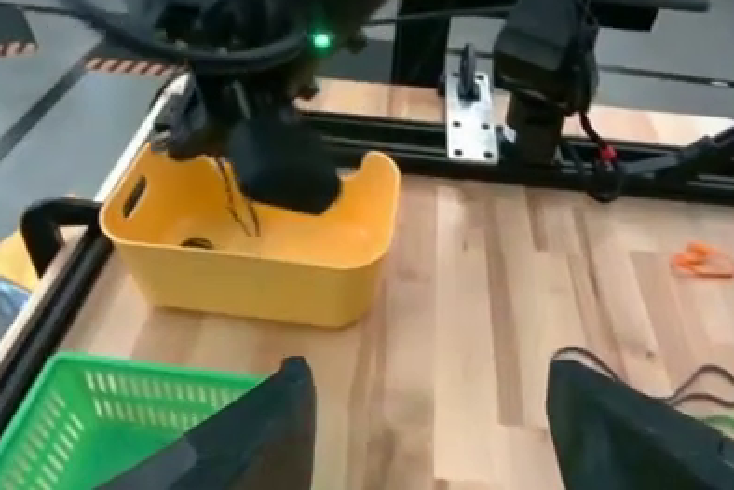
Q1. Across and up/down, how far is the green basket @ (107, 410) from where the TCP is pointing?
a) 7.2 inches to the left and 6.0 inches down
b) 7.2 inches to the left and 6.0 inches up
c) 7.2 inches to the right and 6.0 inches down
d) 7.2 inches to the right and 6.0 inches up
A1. a

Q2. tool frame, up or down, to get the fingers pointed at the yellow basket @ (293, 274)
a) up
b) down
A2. b

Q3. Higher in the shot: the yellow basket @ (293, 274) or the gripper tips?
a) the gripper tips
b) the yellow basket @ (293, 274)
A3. b

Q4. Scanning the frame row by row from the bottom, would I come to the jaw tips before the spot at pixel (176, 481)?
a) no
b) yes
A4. a

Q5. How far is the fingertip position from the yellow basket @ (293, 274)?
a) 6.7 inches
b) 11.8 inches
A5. b

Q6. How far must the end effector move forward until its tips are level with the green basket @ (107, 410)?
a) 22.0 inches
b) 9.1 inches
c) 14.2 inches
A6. b

